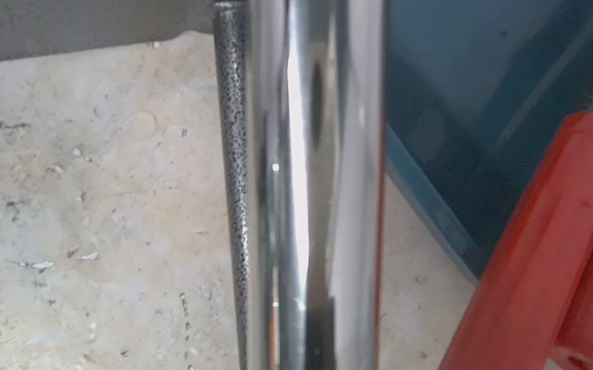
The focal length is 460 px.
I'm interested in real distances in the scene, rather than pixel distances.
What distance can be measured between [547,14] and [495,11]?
0.03m

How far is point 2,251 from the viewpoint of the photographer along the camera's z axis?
224mm

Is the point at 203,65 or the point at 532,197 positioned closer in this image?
the point at 532,197

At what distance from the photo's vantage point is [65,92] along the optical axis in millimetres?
230

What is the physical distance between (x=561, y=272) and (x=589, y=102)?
64 mm

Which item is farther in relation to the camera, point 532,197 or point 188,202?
point 188,202

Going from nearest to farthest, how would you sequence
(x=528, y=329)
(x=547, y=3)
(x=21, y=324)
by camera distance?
(x=528, y=329)
(x=21, y=324)
(x=547, y=3)

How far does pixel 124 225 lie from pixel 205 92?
0.236 feet

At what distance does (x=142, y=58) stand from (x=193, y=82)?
28mm

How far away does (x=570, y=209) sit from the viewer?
0.487 ft

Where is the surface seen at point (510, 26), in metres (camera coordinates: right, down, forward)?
(0.117, -0.081, 0.243)

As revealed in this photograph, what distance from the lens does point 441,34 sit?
0.24 metres

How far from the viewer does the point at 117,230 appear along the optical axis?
0.23m

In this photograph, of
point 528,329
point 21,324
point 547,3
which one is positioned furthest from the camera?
point 547,3

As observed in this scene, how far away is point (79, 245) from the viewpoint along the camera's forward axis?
22.6cm

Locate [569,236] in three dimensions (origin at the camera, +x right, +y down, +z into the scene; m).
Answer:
(0.088, 0.015, 0.146)

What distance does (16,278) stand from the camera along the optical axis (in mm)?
224

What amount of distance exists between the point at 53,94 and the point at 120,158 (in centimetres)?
4.5

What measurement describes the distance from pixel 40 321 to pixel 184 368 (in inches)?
2.74

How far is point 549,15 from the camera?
0.24 meters

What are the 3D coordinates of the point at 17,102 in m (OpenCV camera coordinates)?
(-0.135, -0.038, 0.229)

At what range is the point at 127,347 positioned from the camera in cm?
22.5
